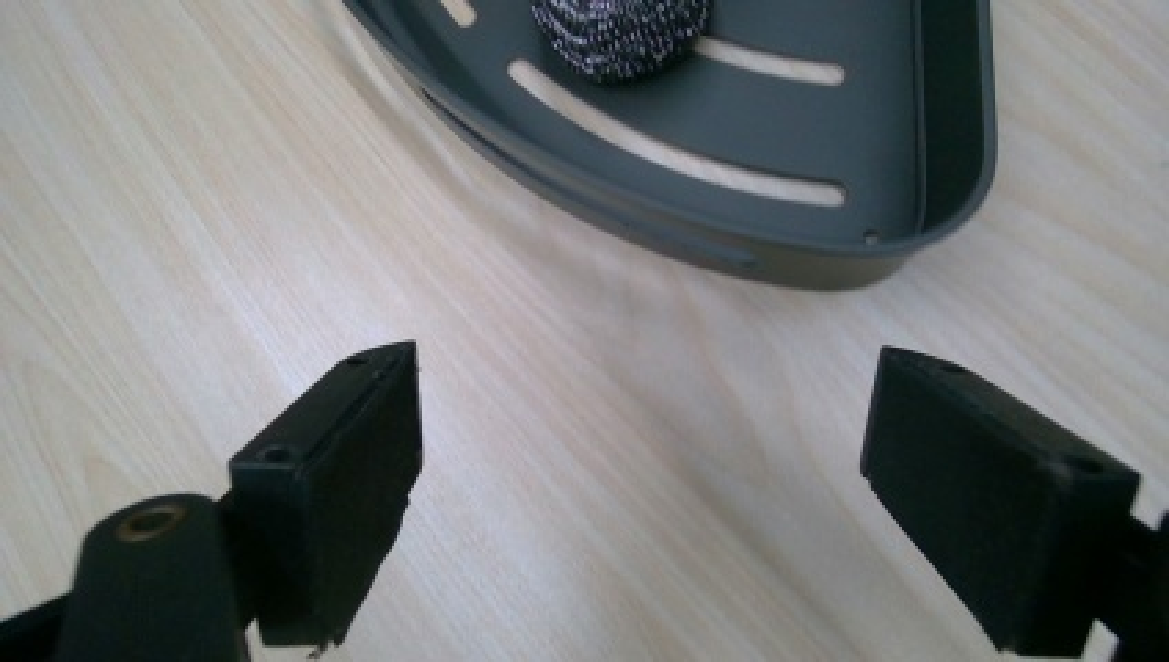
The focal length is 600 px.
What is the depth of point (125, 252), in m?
0.212
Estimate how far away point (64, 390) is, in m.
0.207
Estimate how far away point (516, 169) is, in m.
0.185
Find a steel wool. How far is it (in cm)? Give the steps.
Pixel: (621, 28)
Edges: (550, 41), (696, 41)
Size in the image = 696 - 550 = 146 px
True size ≈ 4.5 cm
Depth = focal length · true size / size in the image = 600 · 4.5 / 146 = 18.5 cm
